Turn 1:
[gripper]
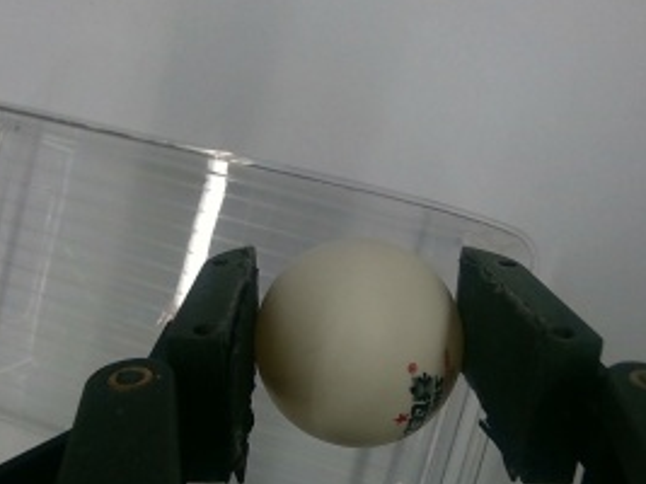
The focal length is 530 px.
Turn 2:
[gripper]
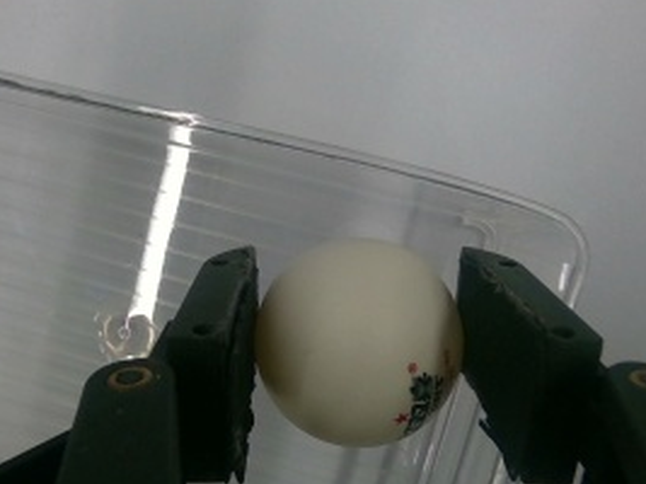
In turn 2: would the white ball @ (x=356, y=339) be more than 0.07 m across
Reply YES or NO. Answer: NO
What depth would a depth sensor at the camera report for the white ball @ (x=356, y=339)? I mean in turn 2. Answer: about 0.076 m
